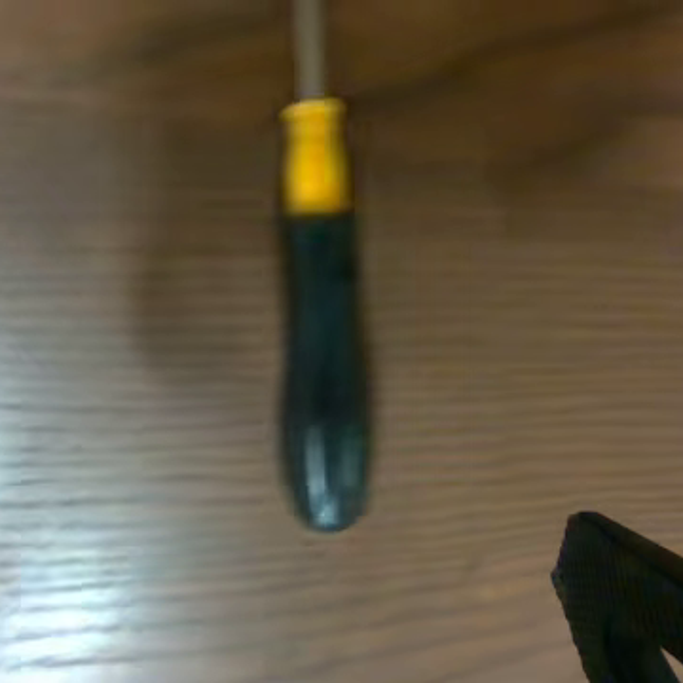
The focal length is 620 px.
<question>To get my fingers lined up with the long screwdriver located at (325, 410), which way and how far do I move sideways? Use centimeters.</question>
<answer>The lateral offset of the long screwdriver from the gripper fingertips is 1.6 centimeters right.</answer>
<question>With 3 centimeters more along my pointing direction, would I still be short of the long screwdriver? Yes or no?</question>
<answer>Yes.</answer>
